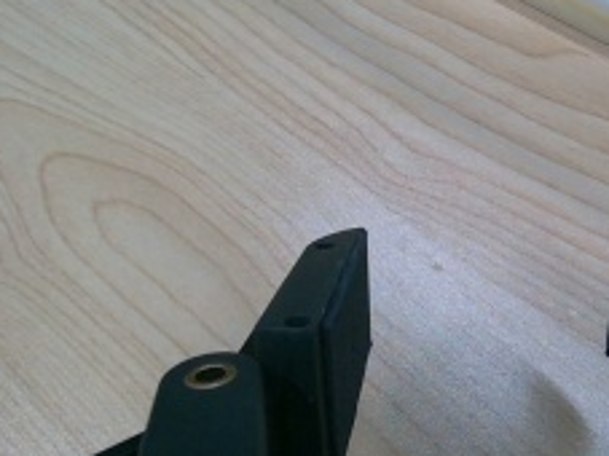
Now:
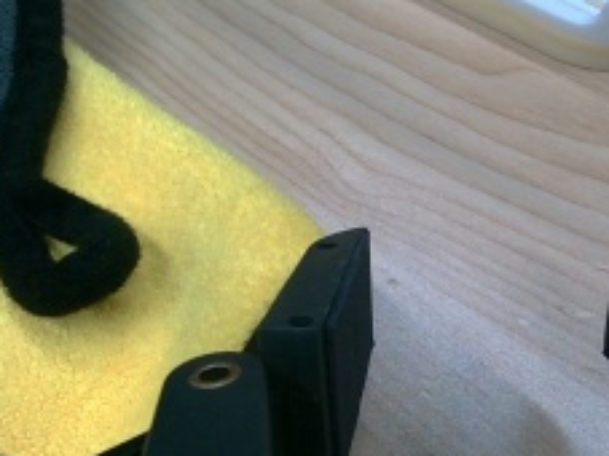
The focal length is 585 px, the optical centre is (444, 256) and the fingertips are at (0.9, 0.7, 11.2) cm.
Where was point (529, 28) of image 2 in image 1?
[577, 9]
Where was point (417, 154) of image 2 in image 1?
[461, 136]
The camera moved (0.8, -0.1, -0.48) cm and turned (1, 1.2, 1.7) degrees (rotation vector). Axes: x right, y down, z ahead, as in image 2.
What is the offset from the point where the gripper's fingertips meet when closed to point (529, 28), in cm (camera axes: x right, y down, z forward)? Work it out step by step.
Match in image 1: (577, 9)
Lens distortion: small
Without the rotation = (577, 9) rotated by (-1, -1.2, -1.7) degrees = (556, 18)
Disparity in x = 556 - 529 = 27 px
Pixels from centre = 556 - 444 = 112 px
Depth = (focal length · move right - pixels from centre · move ahead) / disparity = (585 · 0.8 - 112 · (-0.48)) / 27 = (468 - (-53.76)) / 27 = 521.76 / 27 = 19.3 cm
Right of the camera = (x - centre x) · depth / focal length = (529 - 444) · 19.3 / 585 = 2.8 cm
Down from the camera = (y - centre y) · depth / focal length = (28 - 256) · 19.3 / 585 = -7.5 cm
From the fingertips = (right, down, depth) - fingertips = (2.8, -7.5, 19.3) - (0.9, 0.7, 11.2) = (1.9, -8.2, 8.1) cm
Between the fingers? no
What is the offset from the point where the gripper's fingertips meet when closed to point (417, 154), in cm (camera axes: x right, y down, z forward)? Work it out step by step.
Match in image 1: (461, 136)
Lens distortion: small
Without the rotation = (461, 136) rotated by (-1, -1.2, -1.7) degrees = (445, 146)
Disparity in x = 445 - 417 = 28 px
Pixels from centre = 445 - 444 = 1 px
Depth = (focal length · move right - pixels from centre · move ahead) / disparity = (585 · 0.8 - 1 · (-0.48)) / 28 = (468 - (-0.48)) / 28 = 468.48 / 28 = 16.7 cm
Right of the camera = (x - centre x) · depth / focal length = (417 - 444) · 16.7 / 585 = -0.8 cm
Down from the camera = (y - centre y) · depth / focal length = (154 - 256) · 16.7 / 585 = -2.9 cm
From the fingertips = (right, down, depth) - fingertips = (-0.8, -2.9, 16.7) - (0.9, 0.7, 11.2) = (-1.7, -3.6, 5.5) cm
Between the fingers? no
